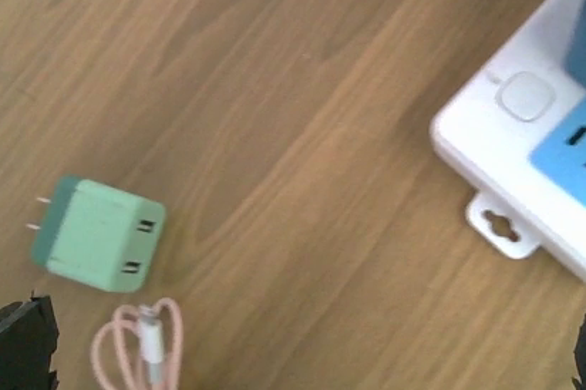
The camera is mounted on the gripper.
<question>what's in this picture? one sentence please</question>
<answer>a wooden surface with a green two-port usb wall charger, a coiled pink cable and part of a white and blue power strip, with dark gripper tips at the lower edges.</answer>
<question>Quick one: lateral offset from the jaws to the socket at [495, 128]? I need it in cm. Number only. Count right as positive.</question>
<answer>6.2</answer>
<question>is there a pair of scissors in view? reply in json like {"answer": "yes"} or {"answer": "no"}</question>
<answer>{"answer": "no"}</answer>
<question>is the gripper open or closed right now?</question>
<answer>it's open, with its fingers at opposite sides of the view.</answer>
